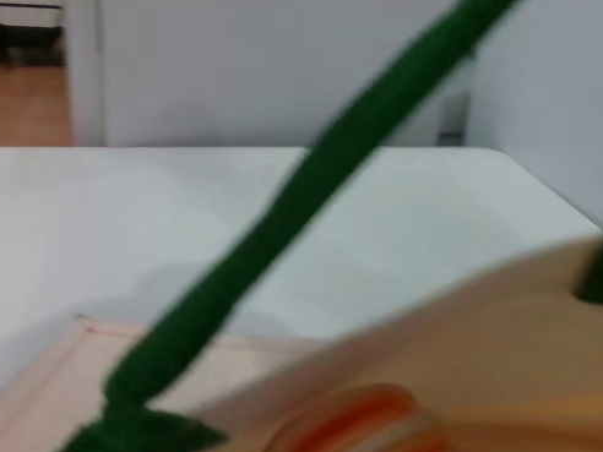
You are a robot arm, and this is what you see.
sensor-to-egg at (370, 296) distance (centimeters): Not visible
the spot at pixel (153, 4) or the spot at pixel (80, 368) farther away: spot at pixel (153, 4)
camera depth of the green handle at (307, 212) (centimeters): 20
